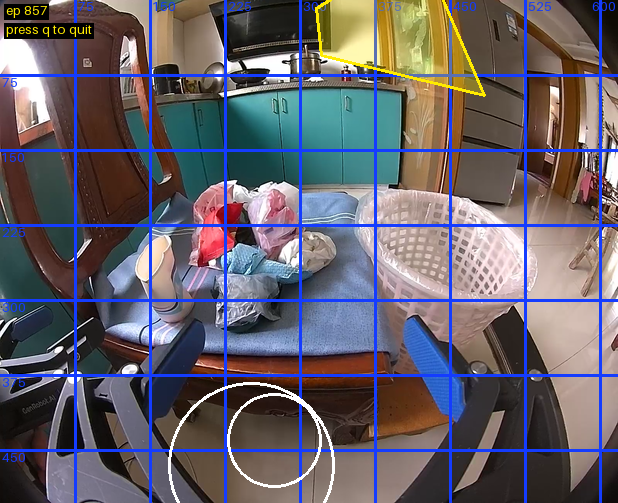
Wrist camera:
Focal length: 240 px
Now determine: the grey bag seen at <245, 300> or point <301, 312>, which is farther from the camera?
Point <301, 312>.
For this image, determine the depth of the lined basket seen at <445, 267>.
43 centimeters.
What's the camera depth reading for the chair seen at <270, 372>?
20 centimeters.
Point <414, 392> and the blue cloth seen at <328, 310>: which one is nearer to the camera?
The blue cloth seen at <328, 310>.
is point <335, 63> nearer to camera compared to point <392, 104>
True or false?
False.
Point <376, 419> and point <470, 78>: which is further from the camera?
Point <470, 78>.
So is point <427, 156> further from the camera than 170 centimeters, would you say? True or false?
False.
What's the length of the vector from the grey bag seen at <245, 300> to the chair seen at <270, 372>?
7 centimeters.
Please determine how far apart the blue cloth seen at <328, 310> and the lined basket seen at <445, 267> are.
32 centimeters.
